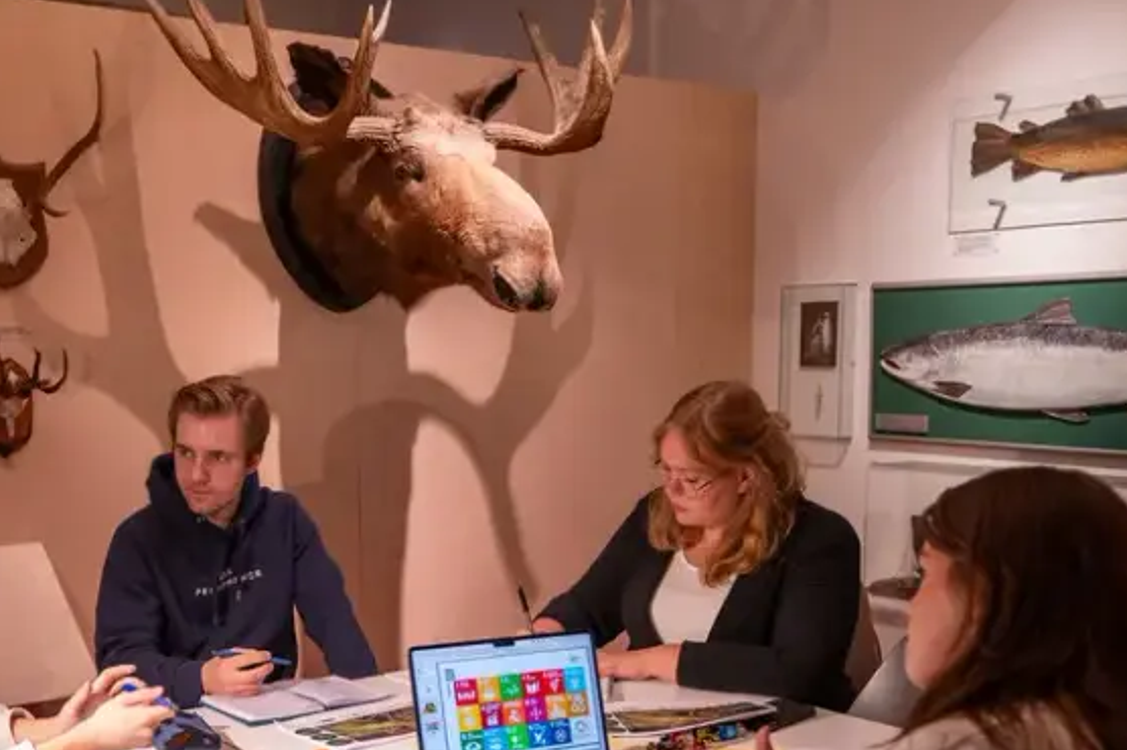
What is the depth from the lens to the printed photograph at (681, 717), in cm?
245.9
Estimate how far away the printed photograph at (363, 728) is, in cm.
241.2
